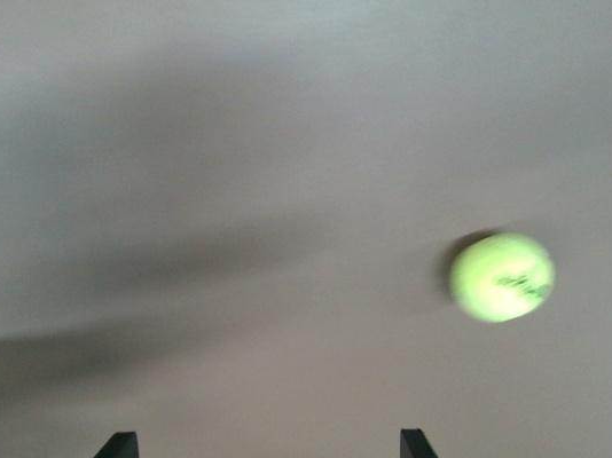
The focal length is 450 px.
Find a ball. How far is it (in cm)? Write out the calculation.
Pixel: (503, 277)
Edges: (485, 238), (518, 317)
Span in pixels = sqrt((518 - 485)^2 + (317 - 238)^2) = 86 px
Physical span: about 6.5 cm
Distance from the camera = focal length * physical span / span in pixels = 450 * 6.5 / 86 = 34.0 cm
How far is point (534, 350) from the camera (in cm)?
42.9
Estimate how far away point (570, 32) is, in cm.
29.9
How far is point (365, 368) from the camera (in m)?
0.421
